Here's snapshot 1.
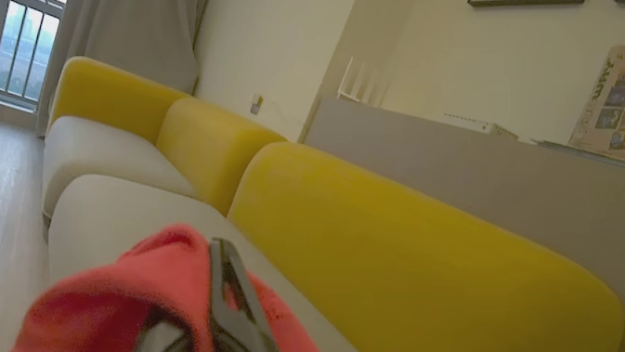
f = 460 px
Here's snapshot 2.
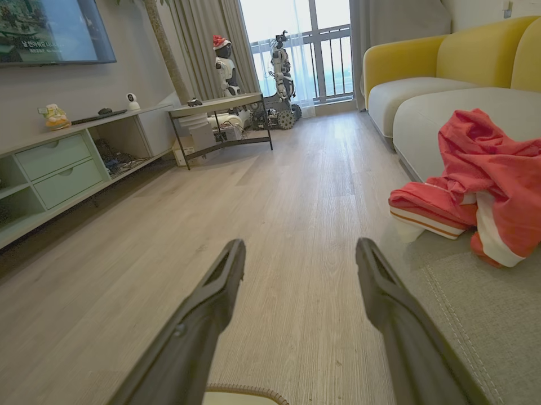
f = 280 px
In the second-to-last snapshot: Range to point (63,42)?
294 cm.
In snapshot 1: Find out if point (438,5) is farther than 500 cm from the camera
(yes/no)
No.
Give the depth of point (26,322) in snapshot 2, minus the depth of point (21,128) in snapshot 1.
-189 cm.
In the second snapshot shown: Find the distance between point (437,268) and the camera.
32 cm.
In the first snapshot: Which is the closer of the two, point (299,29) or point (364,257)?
Point (364,257).
